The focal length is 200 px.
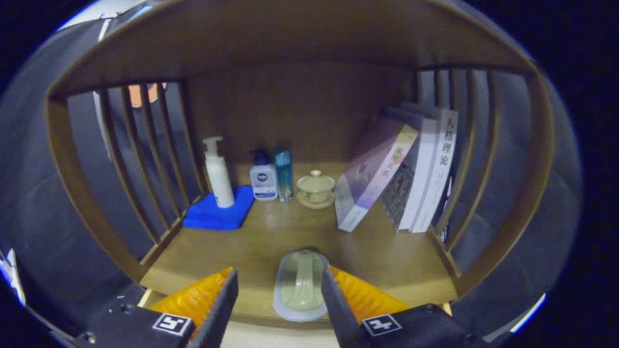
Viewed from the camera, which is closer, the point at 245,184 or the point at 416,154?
the point at 416,154

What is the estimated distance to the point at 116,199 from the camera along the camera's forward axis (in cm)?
61.4

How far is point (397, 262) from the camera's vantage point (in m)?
0.28

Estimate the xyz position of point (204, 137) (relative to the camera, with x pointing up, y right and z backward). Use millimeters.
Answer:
(107, -247, -435)

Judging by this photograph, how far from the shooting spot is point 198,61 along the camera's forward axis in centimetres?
25.0

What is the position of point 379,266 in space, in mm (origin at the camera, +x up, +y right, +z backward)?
(-165, 117, -279)

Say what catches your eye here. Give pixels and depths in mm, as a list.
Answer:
- slim blue bottle (283, 174): 443 mm
- folded blue cloth (215, 214): 378 mm
- saucer (315, 204): 435 mm
- wooden counter (380, 257): 297 mm
- white pump bottle (219, 176): 403 mm

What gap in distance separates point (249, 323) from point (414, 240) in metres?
0.32

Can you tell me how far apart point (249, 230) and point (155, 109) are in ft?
1.15

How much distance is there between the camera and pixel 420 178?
299 millimetres

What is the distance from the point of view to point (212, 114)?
40.9 cm

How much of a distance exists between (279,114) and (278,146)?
0.269ft

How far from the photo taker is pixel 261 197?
1.553 feet

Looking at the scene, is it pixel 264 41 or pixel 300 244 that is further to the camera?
pixel 300 244

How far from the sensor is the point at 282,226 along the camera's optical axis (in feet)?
1.27

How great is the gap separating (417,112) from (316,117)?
20.9cm

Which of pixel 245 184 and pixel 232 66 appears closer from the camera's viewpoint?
pixel 232 66

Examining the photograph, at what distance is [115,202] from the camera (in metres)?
0.60
